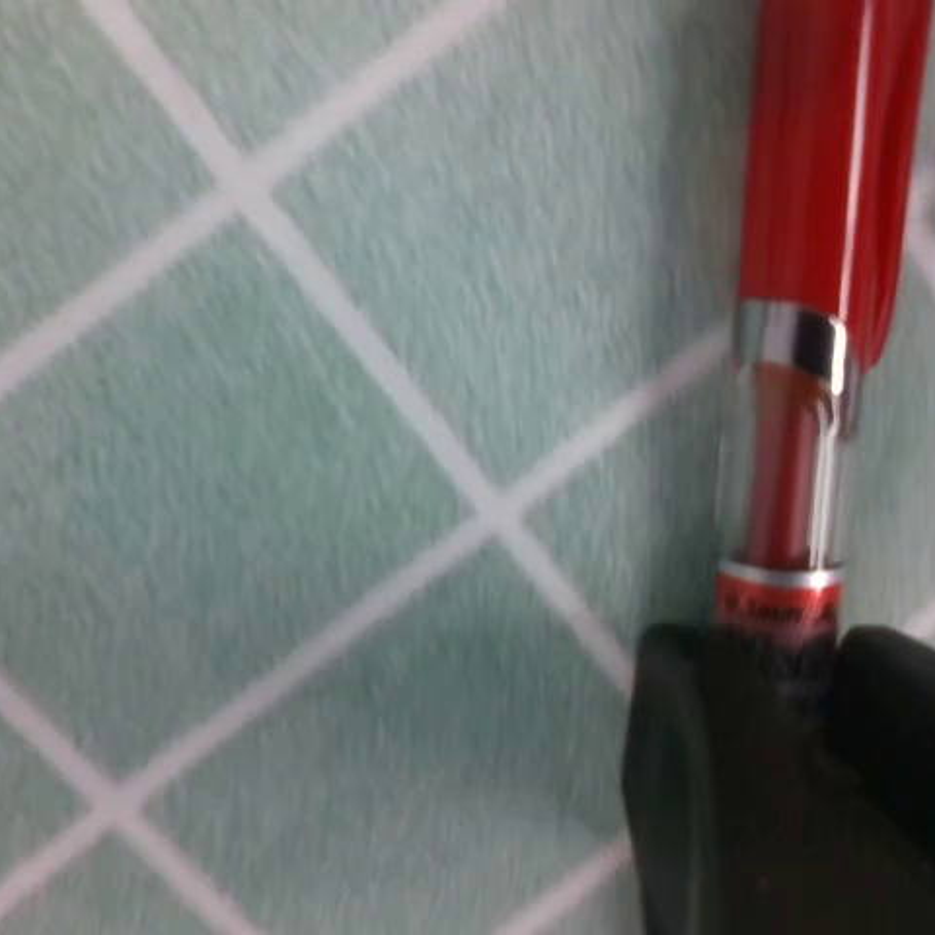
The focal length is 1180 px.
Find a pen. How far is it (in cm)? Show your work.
Pixel: (838, 63)
Opposite edges: (733, 339), (878, 357)
Size in the image = √((878 - 733)² + (357 - 339)²) = 146 px
Actual size ≈ 1.3 cm
Distance from the camera = focal length × actual size / size in the image = 1180 × 1.3 / 146 = 10.5 cm
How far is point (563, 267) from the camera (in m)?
0.105
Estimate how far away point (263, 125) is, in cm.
9.7
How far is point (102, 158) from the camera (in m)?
0.099
